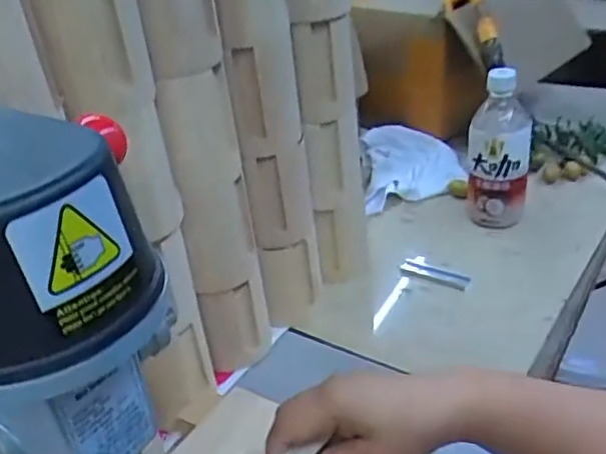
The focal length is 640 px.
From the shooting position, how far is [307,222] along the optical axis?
25.19 inches

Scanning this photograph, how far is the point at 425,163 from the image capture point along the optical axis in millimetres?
906

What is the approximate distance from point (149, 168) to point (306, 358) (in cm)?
27.3

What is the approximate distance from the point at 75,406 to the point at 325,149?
405 mm

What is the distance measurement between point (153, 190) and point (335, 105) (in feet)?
0.73

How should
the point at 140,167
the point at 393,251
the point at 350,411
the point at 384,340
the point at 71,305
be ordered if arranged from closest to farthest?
1. the point at 71,305
2. the point at 350,411
3. the point at 140,167
4. the point at 384,340
5. the point at 393,251

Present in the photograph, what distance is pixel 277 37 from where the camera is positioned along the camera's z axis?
53.9cm

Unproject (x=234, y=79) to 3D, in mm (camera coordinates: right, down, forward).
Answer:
(-55, -120, 522)

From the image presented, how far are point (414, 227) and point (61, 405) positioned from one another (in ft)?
2.00

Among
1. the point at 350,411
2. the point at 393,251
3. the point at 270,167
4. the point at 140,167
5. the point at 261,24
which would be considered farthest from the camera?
the point at 393,251

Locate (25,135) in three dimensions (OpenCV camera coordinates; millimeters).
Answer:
(-104, -34, 240)

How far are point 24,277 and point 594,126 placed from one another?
1.01 meters

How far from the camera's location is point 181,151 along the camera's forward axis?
0.49 m

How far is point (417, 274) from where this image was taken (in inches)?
28.35

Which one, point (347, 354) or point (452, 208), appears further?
point (452, 208)

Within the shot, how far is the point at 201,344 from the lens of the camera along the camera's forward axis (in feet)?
1.86

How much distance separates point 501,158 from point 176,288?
42.3cm

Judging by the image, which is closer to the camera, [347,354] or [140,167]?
[140,167]

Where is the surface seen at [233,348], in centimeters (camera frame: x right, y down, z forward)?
(-6.6, 11.6, 61.3)

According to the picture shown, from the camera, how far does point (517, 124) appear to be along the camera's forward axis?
746 millimetres

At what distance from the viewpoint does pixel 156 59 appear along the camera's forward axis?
1.496 ft

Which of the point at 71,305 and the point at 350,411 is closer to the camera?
the point at 71,305

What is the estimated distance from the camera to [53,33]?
0.38 metres
